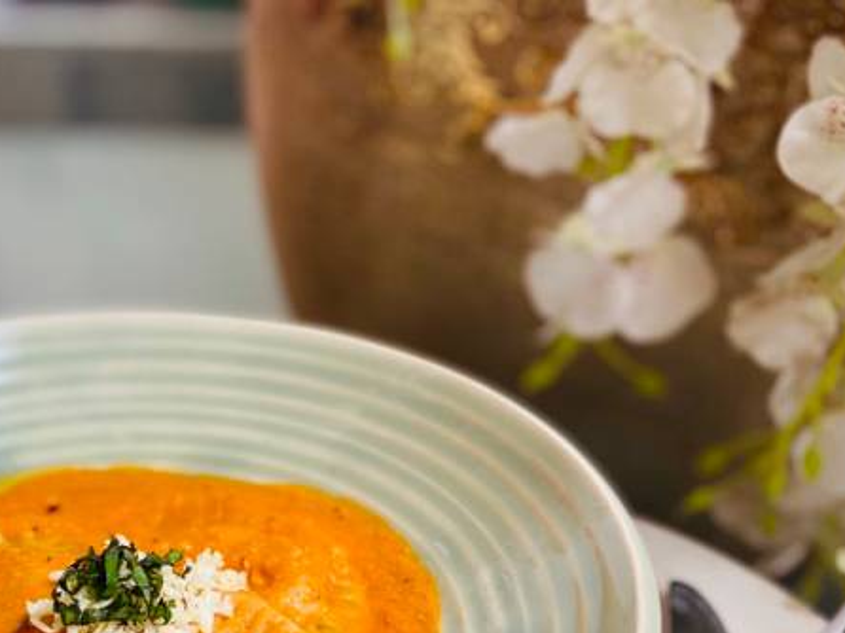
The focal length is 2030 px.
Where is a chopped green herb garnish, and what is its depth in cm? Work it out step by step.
Location: (114, 586)
Opposite edges: (52, 599), (182, 558)
Apparent size = √((182 - 52)² + (599 - 558)²) = 136 px
Real size ≈ 3.3 cm
Depth = focal length × real size / apparent size = 2030 × 3.3 / 136 = 49.3 cm
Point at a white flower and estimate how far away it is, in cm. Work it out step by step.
Location: (620, 289)
Opposite edges: (525, 289), (717, 289)
Apparent size = 717 - 525 = 192 px
Real size ≈ 5.7 cm
Depth = focal length × real size / apparent size = 2030 × 5.7 / 192 = 60.3 cm
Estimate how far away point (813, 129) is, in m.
0.521
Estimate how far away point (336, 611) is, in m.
0.517
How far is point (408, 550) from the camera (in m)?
0.539
